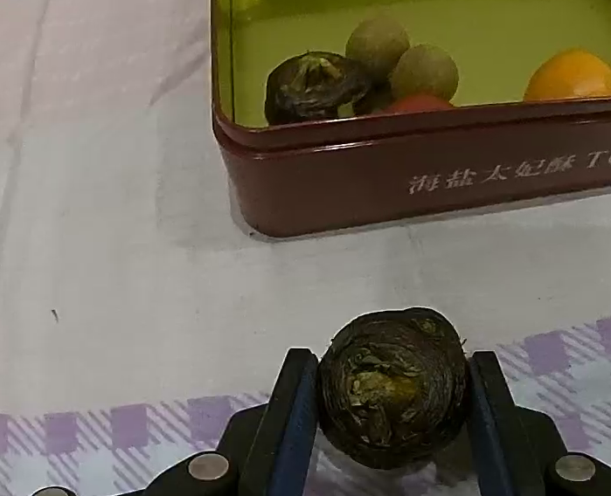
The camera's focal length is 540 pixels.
> Hey, which is nearer the camera, the spot at (70, 57) or the toffee tin at (510, 168)?
toffee tin at (510, 168)
> Tell me which of the spot at (76, 80) and the spot at (291, 324) sits nearer to the lens.
spot at (291, 324)
> Let me know whether the spot at (147, 333) is farther from the camera than 300 mm.
No.
> Camera distance of the spot at (88, 492) (mm)?
143
> Compute the depth of the spot at (550, 391) in camera coordinates. (Unit: mm)
145
> Find the distance between the spot at (579, 332) and the camera. (Unit: mm)
152
> How far would I have to move to get from the toffee tin at (510, 168) to the spot at (291, 324) in a straight line (mm)?
83
